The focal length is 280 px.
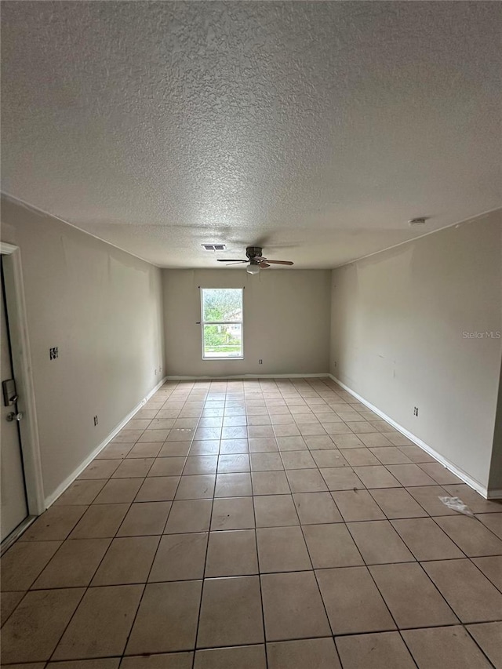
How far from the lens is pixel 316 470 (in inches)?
104

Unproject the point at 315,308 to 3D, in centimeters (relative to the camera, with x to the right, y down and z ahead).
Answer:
(135, -54, 584)

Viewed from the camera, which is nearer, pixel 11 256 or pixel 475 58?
pixel 475 58

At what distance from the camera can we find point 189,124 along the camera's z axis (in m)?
1.10

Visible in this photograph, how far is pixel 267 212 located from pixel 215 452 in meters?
2.40

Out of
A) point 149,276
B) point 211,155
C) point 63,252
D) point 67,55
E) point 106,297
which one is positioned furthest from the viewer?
point 149,276

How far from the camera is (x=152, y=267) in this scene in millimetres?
4934

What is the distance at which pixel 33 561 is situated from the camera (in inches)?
67.7

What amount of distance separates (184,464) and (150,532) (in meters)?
0.82

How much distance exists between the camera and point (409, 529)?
1963mm

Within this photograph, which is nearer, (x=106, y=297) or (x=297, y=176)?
(x=297, y=176)

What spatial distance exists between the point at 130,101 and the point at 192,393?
4.45m

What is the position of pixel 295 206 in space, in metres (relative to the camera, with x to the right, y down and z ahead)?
(0.33, -0.95, 2.09)

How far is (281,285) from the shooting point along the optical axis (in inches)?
226

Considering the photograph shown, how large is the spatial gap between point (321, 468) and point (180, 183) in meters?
2.63

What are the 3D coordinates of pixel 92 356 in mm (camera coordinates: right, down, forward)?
(-1591, 220, 2812)

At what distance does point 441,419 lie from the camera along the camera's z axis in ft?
8.96

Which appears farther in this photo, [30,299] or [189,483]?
[189,483]

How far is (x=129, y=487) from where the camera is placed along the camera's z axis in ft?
7.99

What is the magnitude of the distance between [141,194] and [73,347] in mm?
1507

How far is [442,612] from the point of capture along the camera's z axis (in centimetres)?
145

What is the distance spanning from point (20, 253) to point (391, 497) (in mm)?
3320

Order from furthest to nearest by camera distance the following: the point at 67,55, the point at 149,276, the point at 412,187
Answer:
1. the point at 149,276
2. the point at 412,187
3. the point at 67,55
